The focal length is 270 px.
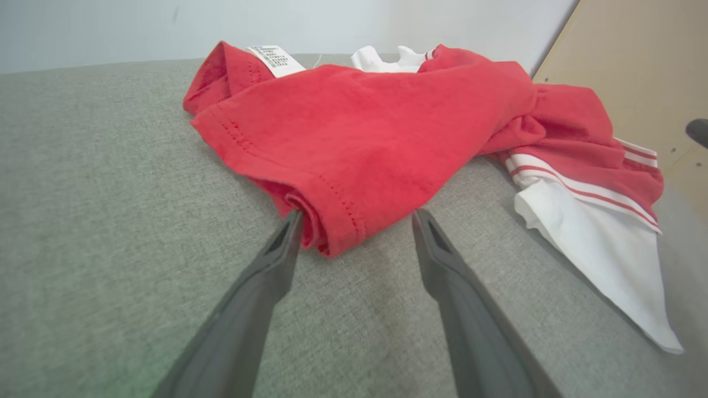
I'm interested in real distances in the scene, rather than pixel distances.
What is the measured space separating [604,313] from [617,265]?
1.58 inches

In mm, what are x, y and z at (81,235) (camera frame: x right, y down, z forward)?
(-99, 9, 92)

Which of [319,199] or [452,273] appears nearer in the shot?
[452,273]

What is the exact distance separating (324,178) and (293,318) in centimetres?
5.6

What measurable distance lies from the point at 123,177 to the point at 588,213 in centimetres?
28.1

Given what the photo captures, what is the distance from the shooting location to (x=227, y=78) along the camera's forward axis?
0.154m

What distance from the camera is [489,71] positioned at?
0.186 m

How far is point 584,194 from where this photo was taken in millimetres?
196

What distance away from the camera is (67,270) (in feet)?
0.275

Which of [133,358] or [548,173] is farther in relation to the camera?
[548,173]

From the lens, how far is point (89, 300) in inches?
3.16

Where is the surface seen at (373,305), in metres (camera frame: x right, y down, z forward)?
(0.008, 0.038, 0.107)

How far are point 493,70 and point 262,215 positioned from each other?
18.6cm

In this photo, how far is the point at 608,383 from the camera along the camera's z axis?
0.114 metres

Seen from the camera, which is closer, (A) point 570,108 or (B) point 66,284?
(B) point 66,284

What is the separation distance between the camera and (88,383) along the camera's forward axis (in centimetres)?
6.8

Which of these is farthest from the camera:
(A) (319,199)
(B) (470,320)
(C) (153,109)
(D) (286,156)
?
(C) (153,109)

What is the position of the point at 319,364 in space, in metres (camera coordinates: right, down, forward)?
(-0.012, 0.052, 0.089)

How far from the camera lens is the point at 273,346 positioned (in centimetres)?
8.8

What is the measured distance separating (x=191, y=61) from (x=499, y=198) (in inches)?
10.30

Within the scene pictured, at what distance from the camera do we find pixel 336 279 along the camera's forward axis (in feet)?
0.359

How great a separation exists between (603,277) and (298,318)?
176 mm

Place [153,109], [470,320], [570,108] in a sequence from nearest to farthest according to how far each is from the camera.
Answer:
[470,320] < [153,109] < [570,108]
